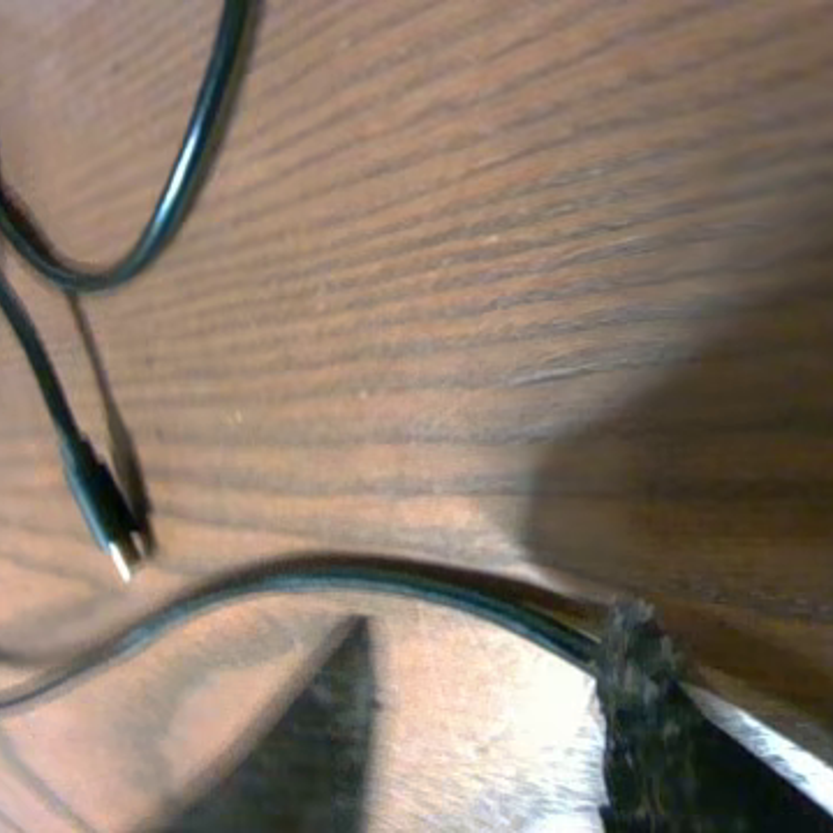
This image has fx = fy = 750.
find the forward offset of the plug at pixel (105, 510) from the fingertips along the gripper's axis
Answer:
Roughly 7.4 centimeters ahead of the tips.
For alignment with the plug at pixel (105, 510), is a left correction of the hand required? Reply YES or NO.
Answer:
YES
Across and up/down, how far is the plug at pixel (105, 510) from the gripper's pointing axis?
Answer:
Shift 8.4 centimeters left and 2.0 centimeters down.
